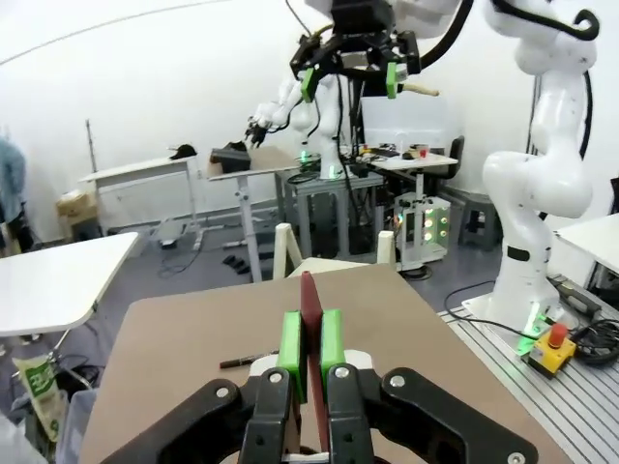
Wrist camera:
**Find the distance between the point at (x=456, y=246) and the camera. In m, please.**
Around 3.19 m

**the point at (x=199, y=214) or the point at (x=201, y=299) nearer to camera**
The point at (x=201, y=299)

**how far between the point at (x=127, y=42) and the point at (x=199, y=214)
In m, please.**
Around 2.29 m

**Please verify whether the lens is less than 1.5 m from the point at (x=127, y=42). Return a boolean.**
False

